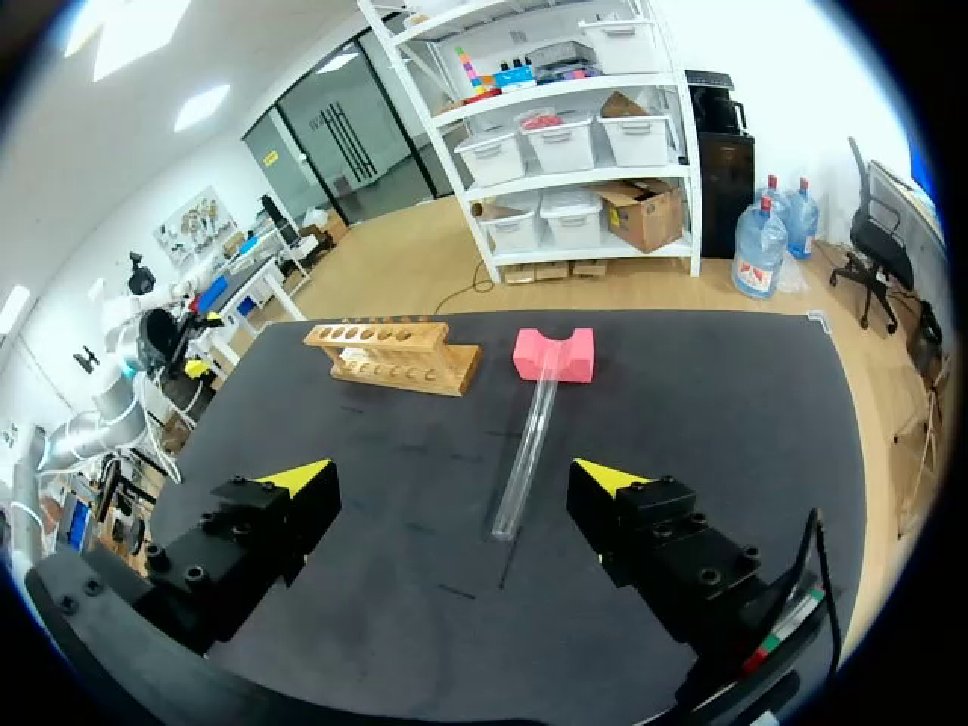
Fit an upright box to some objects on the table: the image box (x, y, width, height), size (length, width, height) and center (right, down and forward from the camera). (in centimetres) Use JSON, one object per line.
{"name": "pink foam block", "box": [513, 328, 81, 55], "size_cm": [8.0, 4.1, 3.8], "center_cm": [7.7, -0.5, 33.4]}

